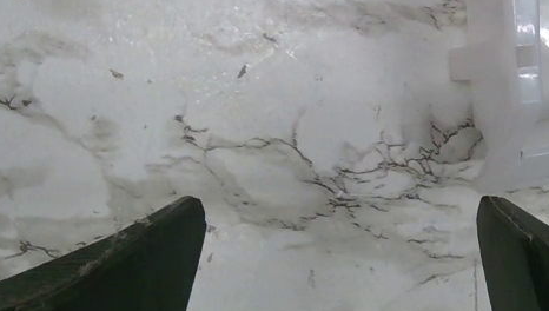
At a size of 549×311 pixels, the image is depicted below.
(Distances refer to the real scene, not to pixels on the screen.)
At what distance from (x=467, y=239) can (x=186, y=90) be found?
152mm

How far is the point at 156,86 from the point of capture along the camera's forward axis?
0.797ft

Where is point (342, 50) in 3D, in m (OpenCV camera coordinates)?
(0.032, -0.049, 0.234)

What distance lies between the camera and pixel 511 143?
0.576 ft

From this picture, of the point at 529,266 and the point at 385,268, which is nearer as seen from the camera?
the point at 529,266

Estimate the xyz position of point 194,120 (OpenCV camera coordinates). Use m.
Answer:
(-0.035, -0.016, 0.244)

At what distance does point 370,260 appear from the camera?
0.247 m

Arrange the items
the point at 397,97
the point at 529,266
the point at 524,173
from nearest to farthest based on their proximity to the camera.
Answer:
the point at 529,266, the point at 524,173, the point at 397,97

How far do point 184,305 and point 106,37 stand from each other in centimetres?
14.7

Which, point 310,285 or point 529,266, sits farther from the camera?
point 310,285

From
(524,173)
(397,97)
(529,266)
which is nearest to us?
(529,266)

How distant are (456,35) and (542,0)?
45mm

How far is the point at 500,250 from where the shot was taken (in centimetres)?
11.9

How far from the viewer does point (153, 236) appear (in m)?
0.118

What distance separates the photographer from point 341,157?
241 millimetres

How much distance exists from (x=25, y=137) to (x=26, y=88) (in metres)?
0.022

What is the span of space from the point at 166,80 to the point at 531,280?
18.6 centimetres

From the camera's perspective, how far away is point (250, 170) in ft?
0.805

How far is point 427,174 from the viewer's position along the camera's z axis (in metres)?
0.239

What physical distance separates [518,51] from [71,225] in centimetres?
20.9

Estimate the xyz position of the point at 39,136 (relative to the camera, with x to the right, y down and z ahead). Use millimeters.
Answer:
(-103, -9, 250)

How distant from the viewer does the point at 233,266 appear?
25.3 centimetres
